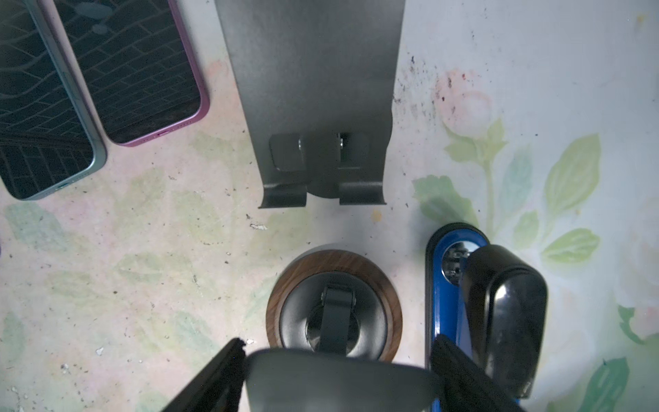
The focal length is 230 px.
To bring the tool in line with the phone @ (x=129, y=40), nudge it left.
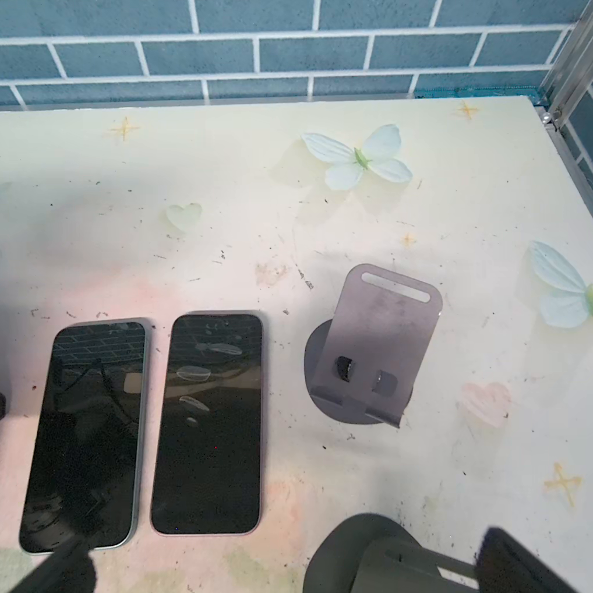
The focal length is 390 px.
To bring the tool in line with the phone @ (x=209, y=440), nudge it left.
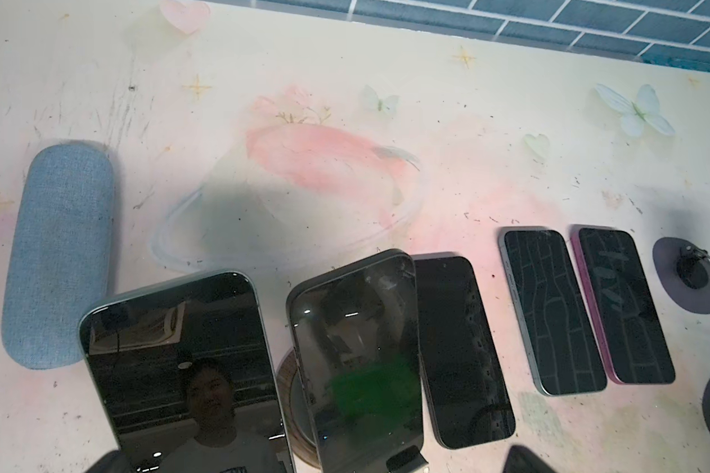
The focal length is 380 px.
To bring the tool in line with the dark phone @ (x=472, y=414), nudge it right.
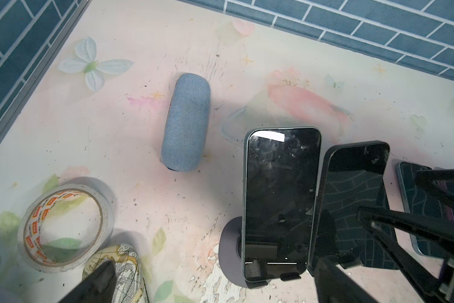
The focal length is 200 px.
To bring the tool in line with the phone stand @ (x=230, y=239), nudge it right.
